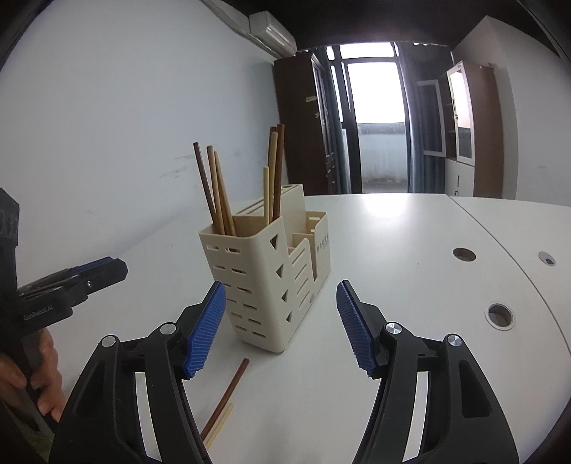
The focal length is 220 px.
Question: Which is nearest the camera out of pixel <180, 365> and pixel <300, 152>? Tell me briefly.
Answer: For pixel <180, 365> versus pixel <300, 152>, closer to the camera is pixel <180, 365>.

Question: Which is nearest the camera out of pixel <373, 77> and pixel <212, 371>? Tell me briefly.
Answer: For pixel <373, 77> versus pixel <212, 371>, closer to the camera is pixel <212, 371>.

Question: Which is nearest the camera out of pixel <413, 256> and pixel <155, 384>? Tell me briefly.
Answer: For pixel <413, 256> versus pixel <155, 384>, closer to the camera is pixel <155, 384>.

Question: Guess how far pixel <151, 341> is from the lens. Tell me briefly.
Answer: The estimated depth of pixel <151, 341> from the camera is 6.6 cm.

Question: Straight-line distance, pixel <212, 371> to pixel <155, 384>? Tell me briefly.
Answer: The Euclidean distance from pixel <212, 371> to pixel <155, 384> measures 25.6 cm.

